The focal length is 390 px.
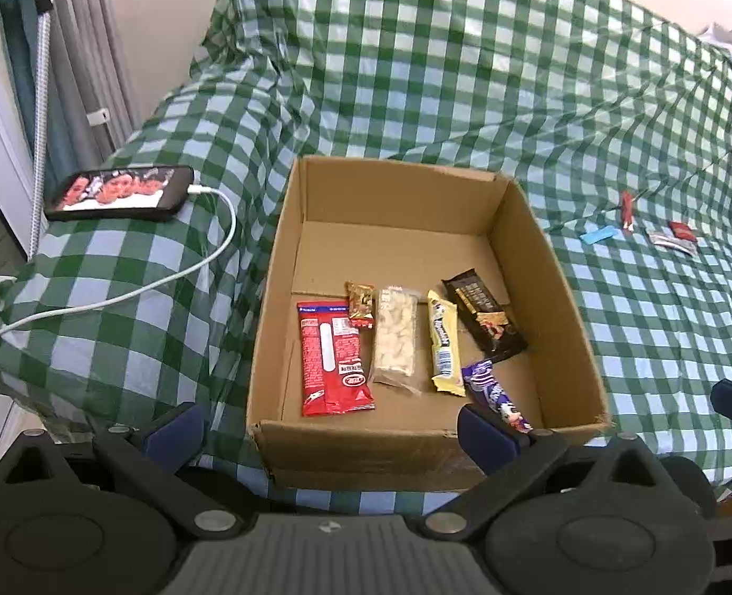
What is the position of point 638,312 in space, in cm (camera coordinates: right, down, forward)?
(42.0, 1.8, 49.5)

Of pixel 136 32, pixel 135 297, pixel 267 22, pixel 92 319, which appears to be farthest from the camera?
pixel 136 32

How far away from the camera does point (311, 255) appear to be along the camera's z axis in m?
0.467

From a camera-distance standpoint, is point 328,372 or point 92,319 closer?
point 92,319

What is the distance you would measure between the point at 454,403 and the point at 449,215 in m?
0.255

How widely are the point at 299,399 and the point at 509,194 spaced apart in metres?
0.350

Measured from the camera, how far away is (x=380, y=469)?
28.2 cm

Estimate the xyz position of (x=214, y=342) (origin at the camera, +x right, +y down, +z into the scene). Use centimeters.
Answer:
(-15.0, 4.4, 36.8)

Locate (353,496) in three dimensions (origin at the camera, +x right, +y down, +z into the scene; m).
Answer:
(-0.009, 0.182, 0.327)

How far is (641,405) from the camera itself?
0.386 m

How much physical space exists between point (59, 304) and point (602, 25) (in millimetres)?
926

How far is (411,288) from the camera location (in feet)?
1.481

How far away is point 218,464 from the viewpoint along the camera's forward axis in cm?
33.2

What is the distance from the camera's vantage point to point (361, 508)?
12.71 inches

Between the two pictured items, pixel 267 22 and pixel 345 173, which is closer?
pixel 345 173

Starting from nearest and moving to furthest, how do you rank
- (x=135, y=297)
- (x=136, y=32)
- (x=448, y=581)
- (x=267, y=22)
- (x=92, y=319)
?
(x=448, y=581) < (x=92, y=319) < (x=135, y=297) < (x=267, y=22) < (x=136, y=32)

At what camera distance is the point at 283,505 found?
32.4 cm

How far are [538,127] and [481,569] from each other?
0.725 metres

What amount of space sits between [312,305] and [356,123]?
406mm

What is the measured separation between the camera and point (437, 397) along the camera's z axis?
0.357 metres

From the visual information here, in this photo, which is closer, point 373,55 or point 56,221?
point 56,221

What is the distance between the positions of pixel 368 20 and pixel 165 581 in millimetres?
740

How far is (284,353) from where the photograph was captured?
372 millimetres
